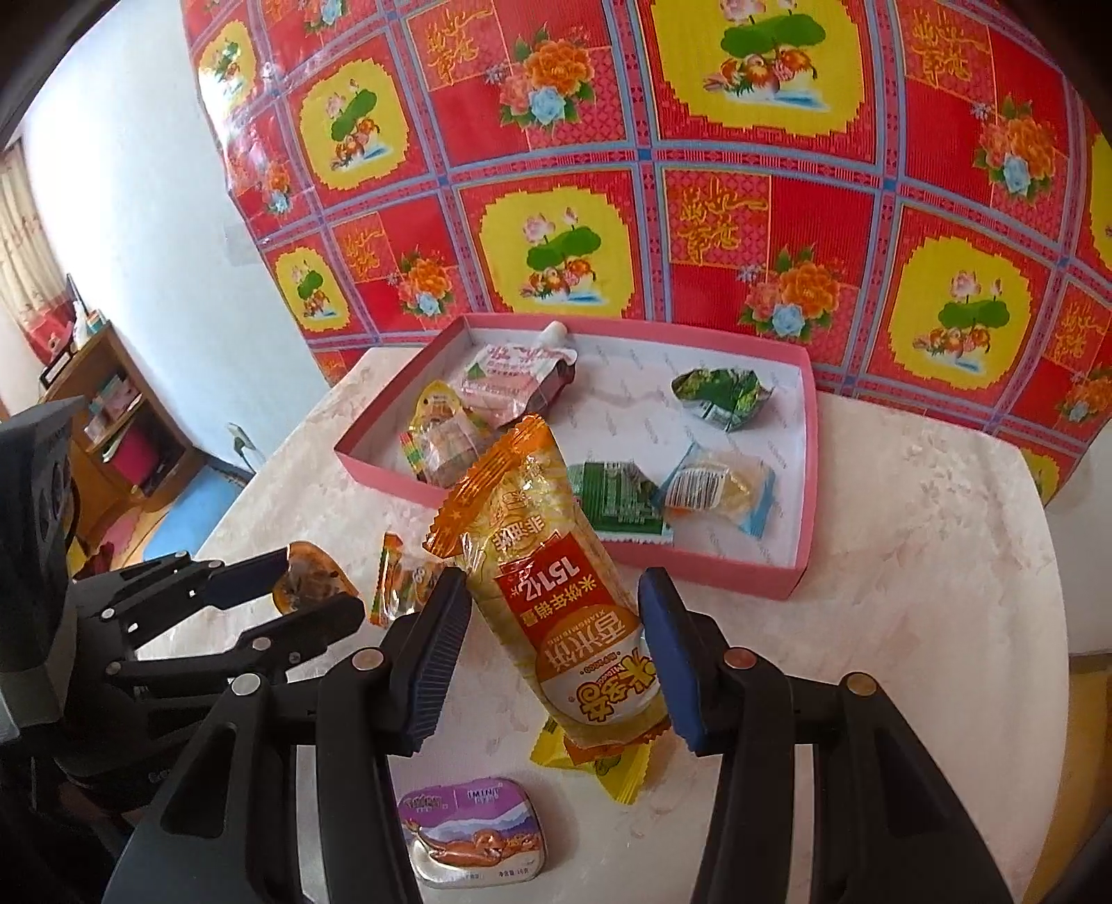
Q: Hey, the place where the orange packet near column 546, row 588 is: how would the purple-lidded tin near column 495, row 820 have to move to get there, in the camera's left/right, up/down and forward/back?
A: right 20 millimeters, up 99 millimeters, back 8 millimeters
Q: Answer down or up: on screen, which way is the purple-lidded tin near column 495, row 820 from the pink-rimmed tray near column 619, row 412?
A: down
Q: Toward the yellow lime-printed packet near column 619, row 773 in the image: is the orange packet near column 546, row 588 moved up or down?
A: down
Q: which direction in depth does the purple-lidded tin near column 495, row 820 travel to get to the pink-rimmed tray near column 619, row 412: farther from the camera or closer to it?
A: farther
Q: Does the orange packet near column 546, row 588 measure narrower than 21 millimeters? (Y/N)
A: N
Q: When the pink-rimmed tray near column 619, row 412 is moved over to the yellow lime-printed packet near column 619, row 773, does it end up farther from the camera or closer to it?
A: closer
